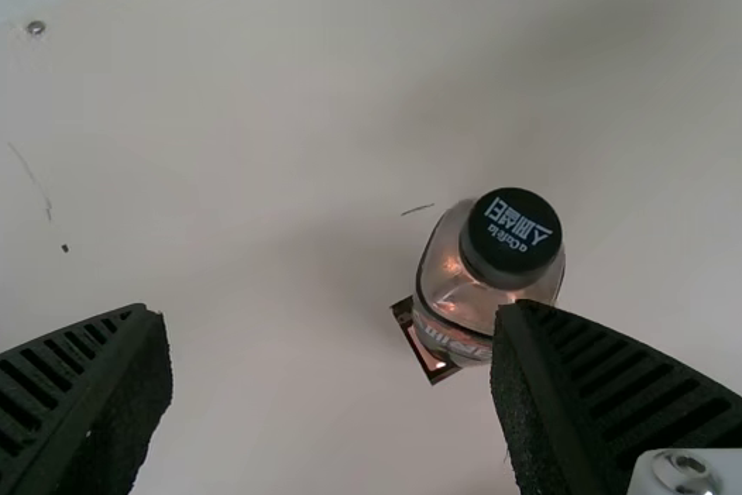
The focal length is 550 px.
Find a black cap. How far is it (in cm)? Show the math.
Location: (511, 240)
Edges: (488, 284), (533, 193)
Size in the image = √((533 − 488)² + (284 − 193)²) = 102 px
Real size ≈ 4.3 cm
Distance = focal length × real size / size in the image = 550 × 4.3 / 102 = 23.2 cm
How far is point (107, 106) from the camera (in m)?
0.437
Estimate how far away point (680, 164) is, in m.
0.413
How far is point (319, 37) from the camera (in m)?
0.454
